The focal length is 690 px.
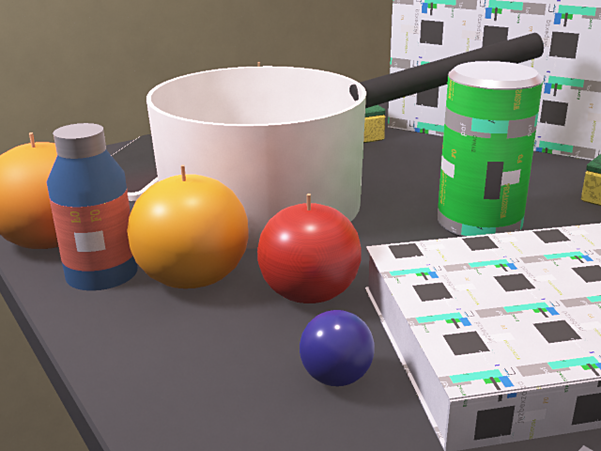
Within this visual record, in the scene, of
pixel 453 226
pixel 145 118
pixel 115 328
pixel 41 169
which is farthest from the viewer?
pixel 145 118

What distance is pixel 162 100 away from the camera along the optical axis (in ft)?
1.864

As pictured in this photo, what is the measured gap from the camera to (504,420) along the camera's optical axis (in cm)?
32.2

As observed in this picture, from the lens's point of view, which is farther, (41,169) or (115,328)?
(41,169)

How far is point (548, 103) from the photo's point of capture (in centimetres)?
66.1

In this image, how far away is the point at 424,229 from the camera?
534mm

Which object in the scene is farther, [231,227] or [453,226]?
[453,226]

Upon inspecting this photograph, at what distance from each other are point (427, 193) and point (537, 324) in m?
0.250

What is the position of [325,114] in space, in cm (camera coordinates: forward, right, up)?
(61.3, 2.2, 9.9)

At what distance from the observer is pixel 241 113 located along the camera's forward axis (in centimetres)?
63.2

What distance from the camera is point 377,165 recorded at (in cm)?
65.8

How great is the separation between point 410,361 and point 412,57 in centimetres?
42.4

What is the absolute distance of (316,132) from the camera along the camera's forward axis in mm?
483

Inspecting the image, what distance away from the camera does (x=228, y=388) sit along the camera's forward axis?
0.370 metres

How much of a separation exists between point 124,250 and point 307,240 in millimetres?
133

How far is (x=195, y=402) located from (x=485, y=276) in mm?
181

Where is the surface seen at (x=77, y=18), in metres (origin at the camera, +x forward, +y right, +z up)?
(0.848, -0.270, 0.251)
